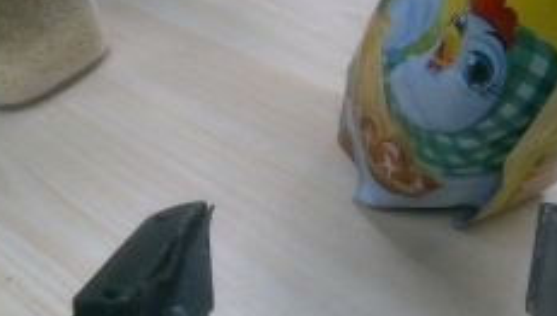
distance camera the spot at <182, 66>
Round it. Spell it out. twenty-eight centimetres
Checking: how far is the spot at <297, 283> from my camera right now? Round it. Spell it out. eighteen centimetres
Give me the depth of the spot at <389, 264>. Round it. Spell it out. eighteen centimetres
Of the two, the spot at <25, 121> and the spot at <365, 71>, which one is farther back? the spot at <25, 121>
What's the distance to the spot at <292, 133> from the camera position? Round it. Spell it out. twenty-three centimetres
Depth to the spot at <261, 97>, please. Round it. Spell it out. twenty-five centimetres
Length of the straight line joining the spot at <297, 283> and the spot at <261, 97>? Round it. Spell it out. ten centimetres
